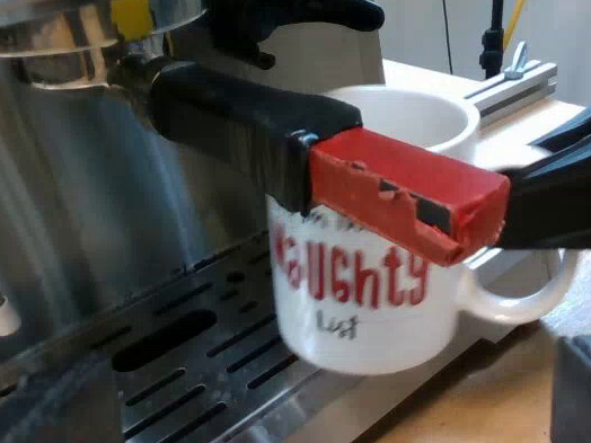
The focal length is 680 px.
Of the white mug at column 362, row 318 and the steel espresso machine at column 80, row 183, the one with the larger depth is the steel espresso machine.
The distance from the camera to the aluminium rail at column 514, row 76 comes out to 0.694 metres.
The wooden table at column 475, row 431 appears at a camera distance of 0.336 metres.
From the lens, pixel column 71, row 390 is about 0.103 metres away.
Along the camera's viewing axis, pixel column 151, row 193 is 0.352 metres out.
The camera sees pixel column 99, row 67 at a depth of 0.238 metres.
